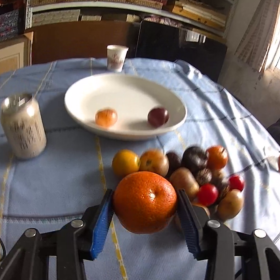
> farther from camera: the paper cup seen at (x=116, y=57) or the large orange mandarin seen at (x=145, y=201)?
the paper cup
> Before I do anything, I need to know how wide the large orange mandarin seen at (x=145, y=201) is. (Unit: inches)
about 1.8 in
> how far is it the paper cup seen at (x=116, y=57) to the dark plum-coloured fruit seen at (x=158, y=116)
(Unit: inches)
about 12.8 in
